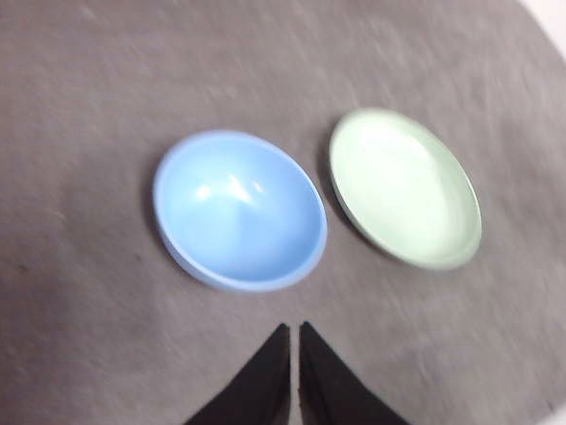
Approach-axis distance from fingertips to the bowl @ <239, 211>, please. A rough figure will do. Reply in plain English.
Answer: Depth-wise, along the approach, the bowl @ <239, 211> lies in front of the fingers by 0.26 metres.
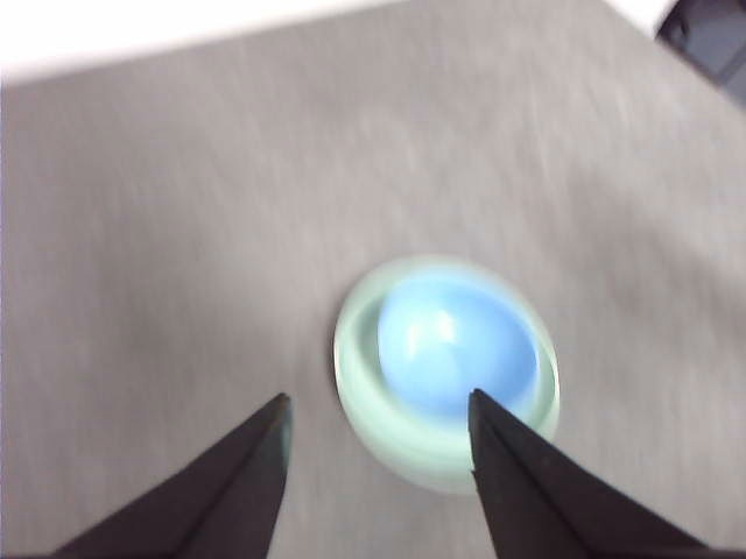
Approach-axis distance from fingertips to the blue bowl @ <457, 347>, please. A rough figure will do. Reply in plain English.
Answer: Depth-wise, along the approach, the blue bowl @ <457, 347> lies in front of the fingers by 0.33 metres.
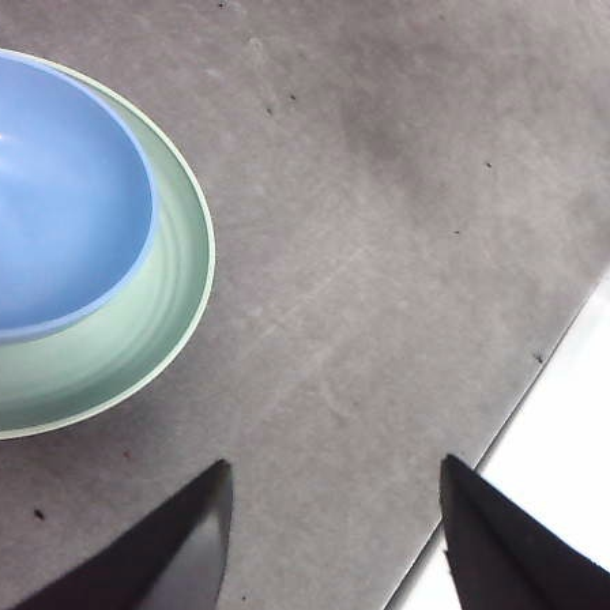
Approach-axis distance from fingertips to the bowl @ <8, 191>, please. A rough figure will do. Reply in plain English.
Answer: Depth-wise, along the approach, the bowl @ <8, 191> lies in front of the fingers by 0.19 metres.
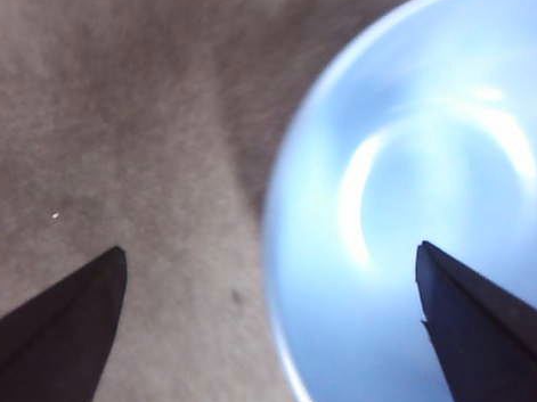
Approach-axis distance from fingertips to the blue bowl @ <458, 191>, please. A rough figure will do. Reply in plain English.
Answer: Depth-wise, along the approach, the blue bowl @ <458, 191> lies in front of the fingers by 0.05 metres.
